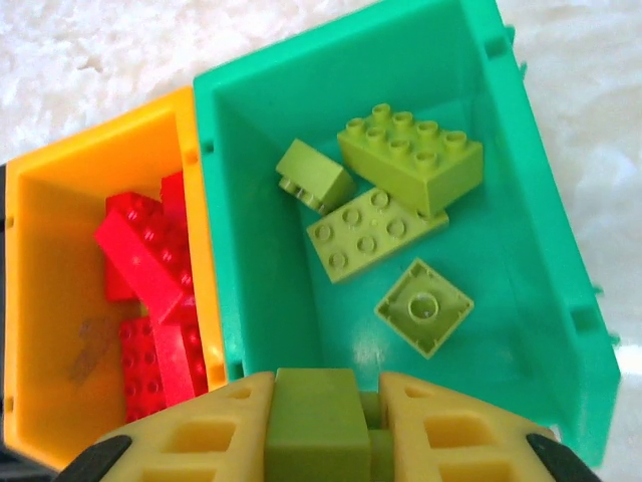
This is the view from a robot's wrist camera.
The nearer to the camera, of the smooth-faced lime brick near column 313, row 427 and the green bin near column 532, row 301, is the smooth-faced lime brick.
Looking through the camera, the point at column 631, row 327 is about 16.9 cm away.
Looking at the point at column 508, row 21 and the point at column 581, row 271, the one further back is the point at column 508, row 21.
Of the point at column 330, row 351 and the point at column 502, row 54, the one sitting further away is the point at column 330, row 351.
